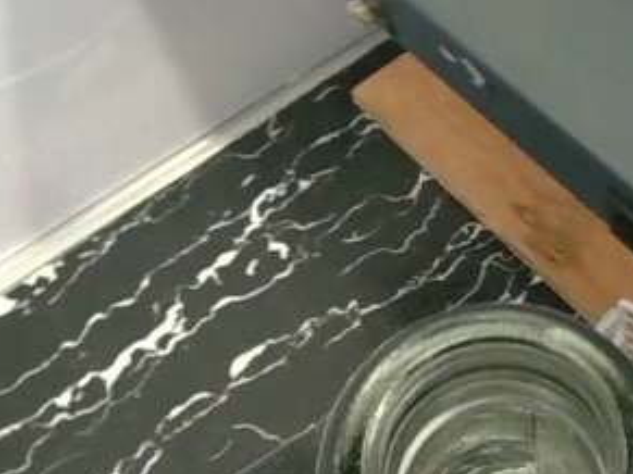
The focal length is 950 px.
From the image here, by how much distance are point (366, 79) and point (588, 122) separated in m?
0.43

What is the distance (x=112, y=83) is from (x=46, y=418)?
0.22 metres

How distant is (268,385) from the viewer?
0.57 metres

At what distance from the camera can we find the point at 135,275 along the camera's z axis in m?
0.64

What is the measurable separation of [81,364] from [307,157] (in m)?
0.19

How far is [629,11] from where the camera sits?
25.5cm

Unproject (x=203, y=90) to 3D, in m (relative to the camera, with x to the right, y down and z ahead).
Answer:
(-0.077, -0.106, 0.721)

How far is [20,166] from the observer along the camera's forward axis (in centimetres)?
68.6

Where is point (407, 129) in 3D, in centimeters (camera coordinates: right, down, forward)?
(6.3, -7.2, 63.5)

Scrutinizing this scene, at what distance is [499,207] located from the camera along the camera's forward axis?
1.910ft

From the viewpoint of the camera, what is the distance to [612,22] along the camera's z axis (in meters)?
0.26

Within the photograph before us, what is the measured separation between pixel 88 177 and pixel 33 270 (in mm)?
87

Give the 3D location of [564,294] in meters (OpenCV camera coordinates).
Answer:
(0.146, 0.034, 0.540)

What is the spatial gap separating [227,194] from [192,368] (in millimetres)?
126

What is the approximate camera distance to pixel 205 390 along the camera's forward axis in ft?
1.91

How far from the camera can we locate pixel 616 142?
0.777ft

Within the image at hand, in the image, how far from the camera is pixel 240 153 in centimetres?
67.3

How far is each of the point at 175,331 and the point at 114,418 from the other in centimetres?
6.1
